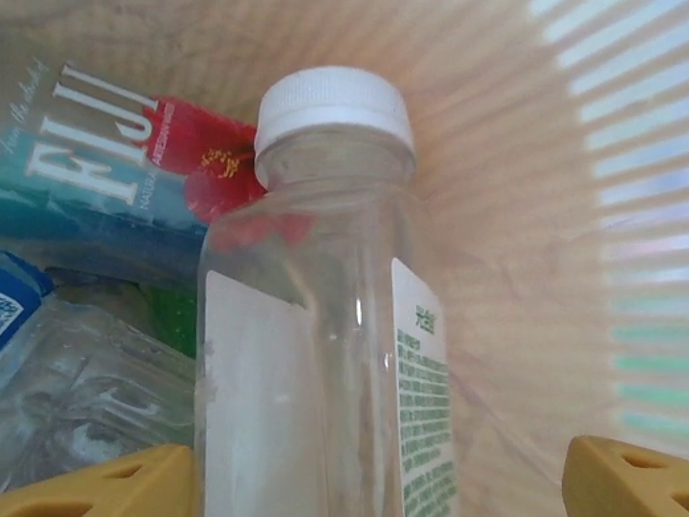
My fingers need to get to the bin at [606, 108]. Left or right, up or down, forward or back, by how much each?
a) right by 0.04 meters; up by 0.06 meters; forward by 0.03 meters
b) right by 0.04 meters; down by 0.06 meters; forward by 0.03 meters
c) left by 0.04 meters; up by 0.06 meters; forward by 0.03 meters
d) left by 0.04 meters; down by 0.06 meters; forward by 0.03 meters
a) right by 0.04 meters; up by 0.06 meters; forward by 0.03 meters
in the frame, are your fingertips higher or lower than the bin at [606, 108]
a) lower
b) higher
a) lower
